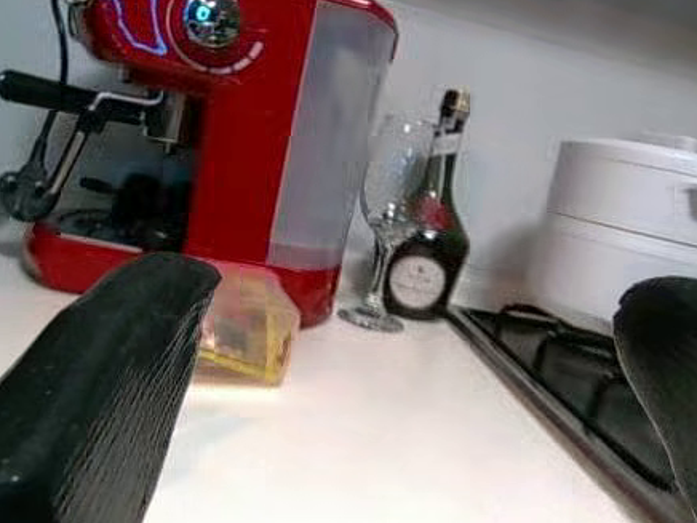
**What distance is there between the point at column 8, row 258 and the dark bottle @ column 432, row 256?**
Around 40.0 cm.

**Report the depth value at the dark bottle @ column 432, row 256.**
Around 67.1 cm.

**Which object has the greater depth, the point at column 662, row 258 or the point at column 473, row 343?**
The point at column 473, row 343.

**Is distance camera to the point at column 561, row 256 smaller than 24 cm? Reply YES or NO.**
NO.

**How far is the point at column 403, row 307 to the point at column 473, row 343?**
Around 8.2 cm.

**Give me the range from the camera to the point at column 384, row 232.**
Around 63.8 cm.

